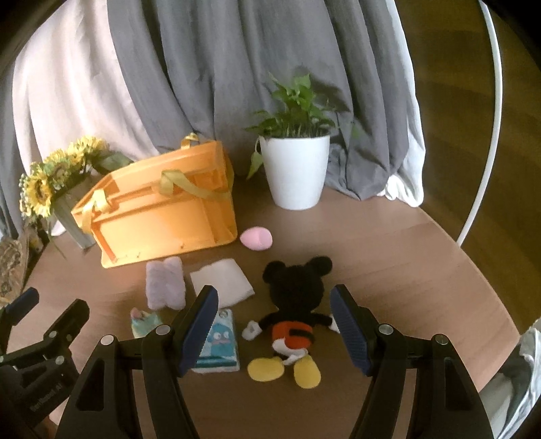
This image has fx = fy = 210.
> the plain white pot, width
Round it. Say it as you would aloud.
five inches
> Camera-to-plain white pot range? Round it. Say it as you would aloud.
fourteen inches
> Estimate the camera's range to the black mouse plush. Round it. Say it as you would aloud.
nine inches
